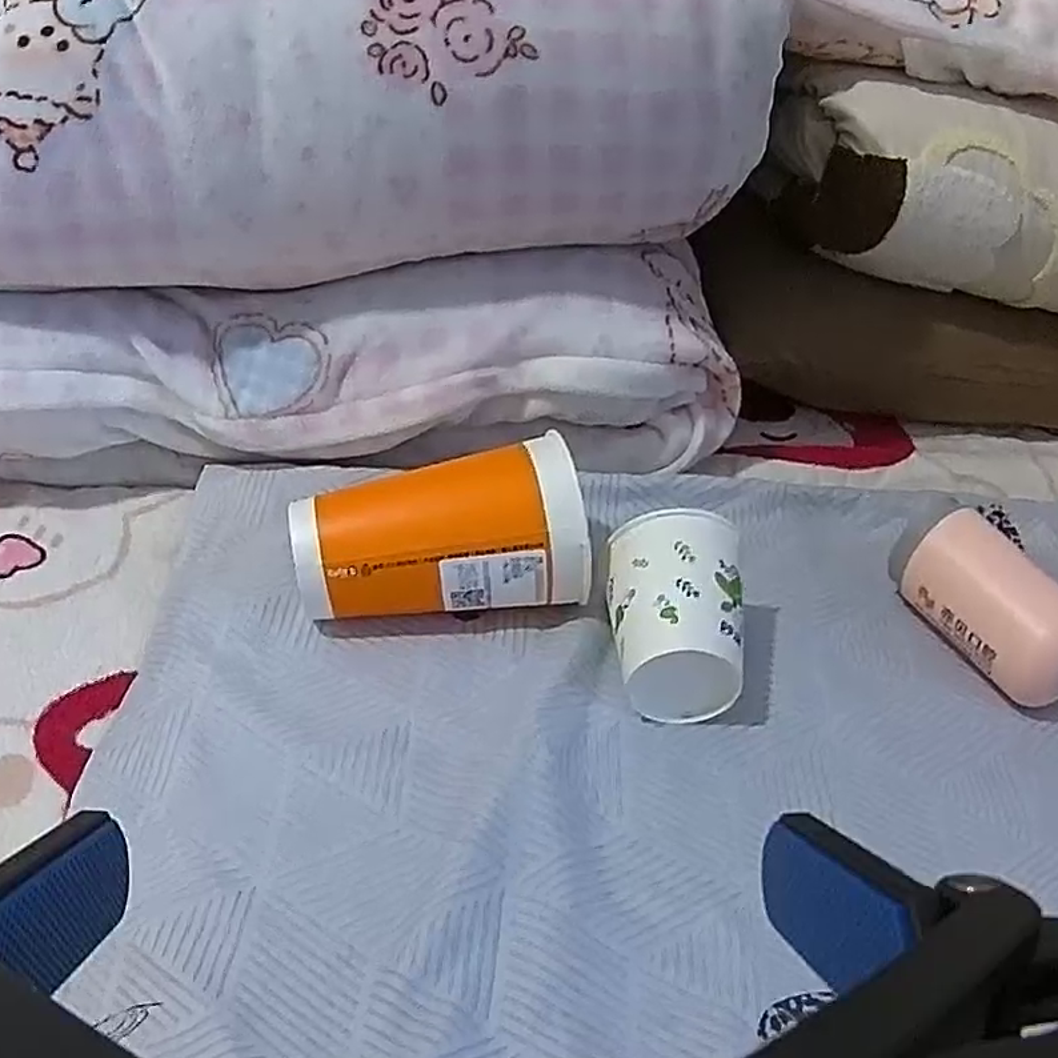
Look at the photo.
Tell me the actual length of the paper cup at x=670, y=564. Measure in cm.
9.6cm.

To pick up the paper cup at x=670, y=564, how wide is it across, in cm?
5.9cm.

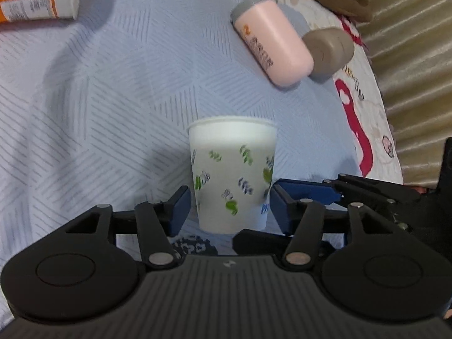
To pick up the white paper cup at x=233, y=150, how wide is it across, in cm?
5.2cm.

